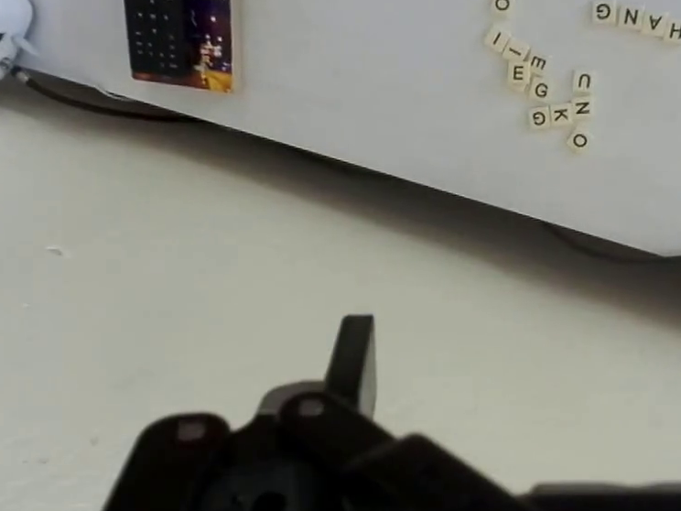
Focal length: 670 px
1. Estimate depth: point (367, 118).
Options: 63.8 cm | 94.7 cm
63.8 cm
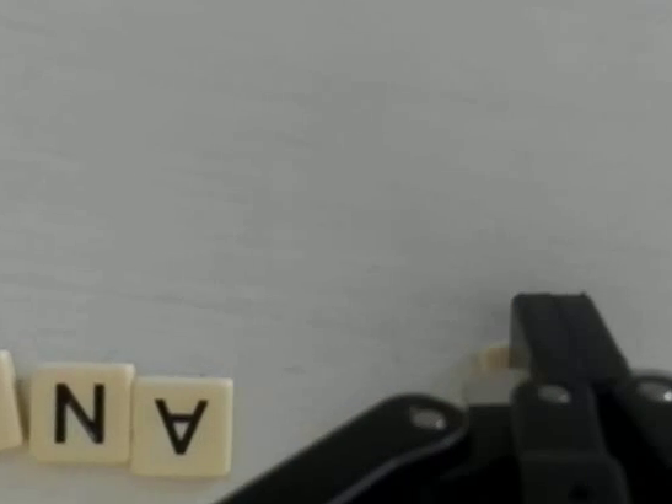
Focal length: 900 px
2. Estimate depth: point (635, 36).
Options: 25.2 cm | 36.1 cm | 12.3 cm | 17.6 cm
17.6 cm
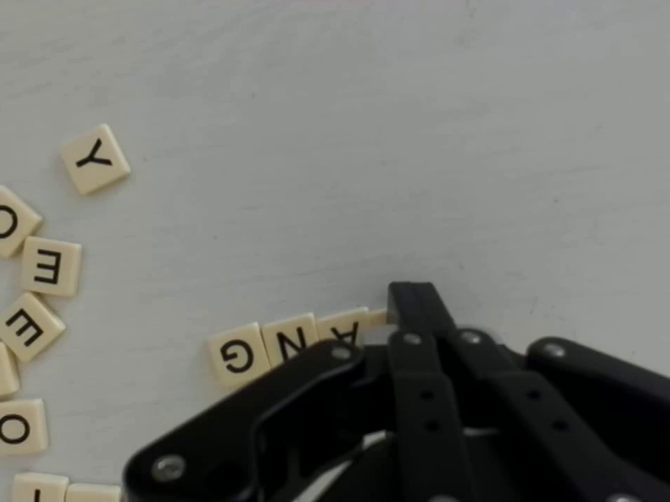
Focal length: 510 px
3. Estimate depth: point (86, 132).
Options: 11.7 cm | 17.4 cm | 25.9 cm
17.4 cm
